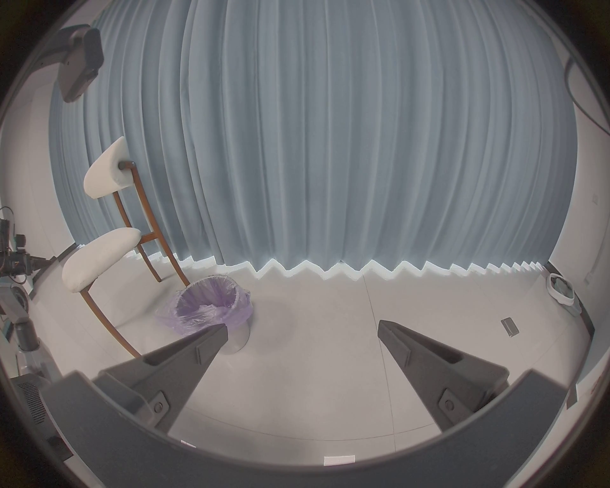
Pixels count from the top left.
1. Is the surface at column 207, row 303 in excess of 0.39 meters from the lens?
yes
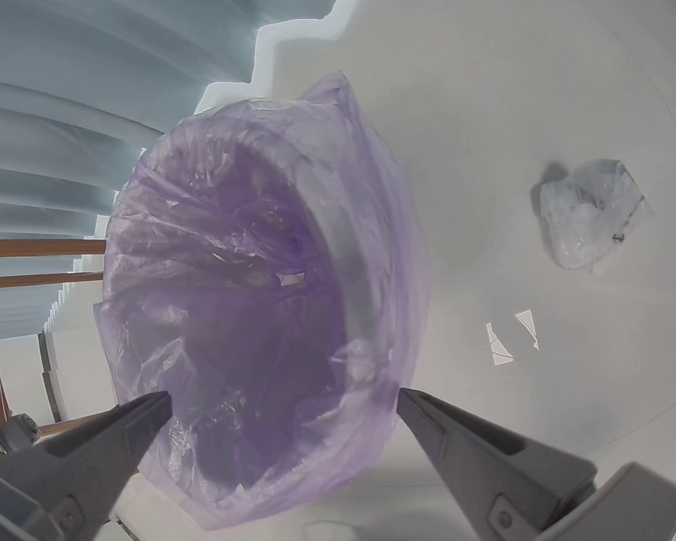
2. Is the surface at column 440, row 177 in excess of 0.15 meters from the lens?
yes
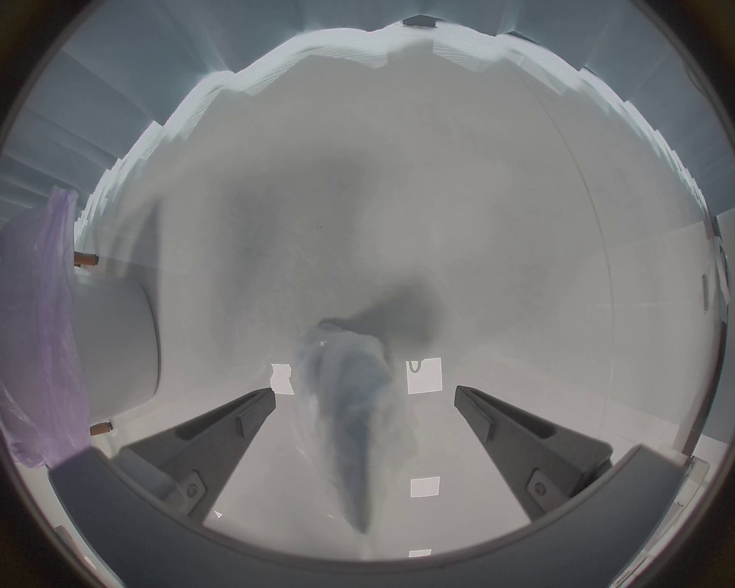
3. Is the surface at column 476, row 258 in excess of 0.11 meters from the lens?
yes
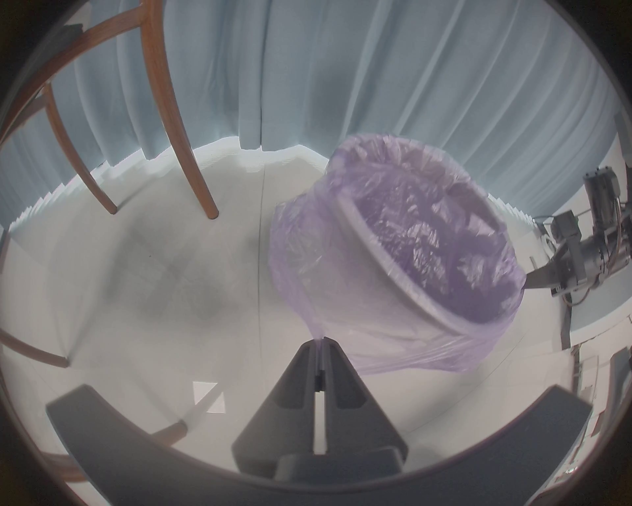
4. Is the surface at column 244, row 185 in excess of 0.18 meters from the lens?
yes
